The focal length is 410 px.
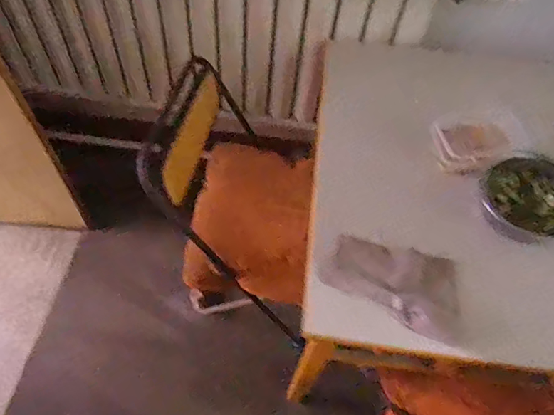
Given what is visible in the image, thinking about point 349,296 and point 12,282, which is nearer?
point 349,296

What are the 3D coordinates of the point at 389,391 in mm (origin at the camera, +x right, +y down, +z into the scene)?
(257, 427, 919)

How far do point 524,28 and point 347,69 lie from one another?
0.453 metres

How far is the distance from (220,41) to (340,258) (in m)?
0.857

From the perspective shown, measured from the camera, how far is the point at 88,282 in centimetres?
162.2

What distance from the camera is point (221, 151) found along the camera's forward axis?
130.5 centimetres

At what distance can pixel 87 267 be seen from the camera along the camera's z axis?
165.0 cm

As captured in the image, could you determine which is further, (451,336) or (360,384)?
(360,384)

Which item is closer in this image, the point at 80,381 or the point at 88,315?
the point at 80,381

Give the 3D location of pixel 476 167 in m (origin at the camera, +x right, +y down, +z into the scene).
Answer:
(0.416, -0.079, 0.883)

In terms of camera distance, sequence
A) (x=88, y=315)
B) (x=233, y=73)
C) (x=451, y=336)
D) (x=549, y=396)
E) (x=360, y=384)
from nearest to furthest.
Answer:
1. (x=451, y=336)
2. (x=549, y=396)
3. (x=360, y=384)
4. (x=233, y=73)
5. (x=88, y=315)

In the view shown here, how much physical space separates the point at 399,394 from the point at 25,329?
4.590 feet

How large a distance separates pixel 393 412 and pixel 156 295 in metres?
0.997

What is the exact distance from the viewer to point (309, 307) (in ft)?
2.449

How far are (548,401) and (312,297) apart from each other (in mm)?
529

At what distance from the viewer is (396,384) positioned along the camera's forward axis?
2.990ft

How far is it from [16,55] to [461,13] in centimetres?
136.3

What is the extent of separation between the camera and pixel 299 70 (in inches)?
53.15

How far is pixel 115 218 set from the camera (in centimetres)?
170.7

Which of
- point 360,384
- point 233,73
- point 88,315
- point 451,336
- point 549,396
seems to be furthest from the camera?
point 88,315

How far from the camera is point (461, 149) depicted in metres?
0.907

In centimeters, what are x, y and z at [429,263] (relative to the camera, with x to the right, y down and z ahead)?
(28.0, 10.8, 76.1)

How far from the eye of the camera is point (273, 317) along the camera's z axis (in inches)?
50.04
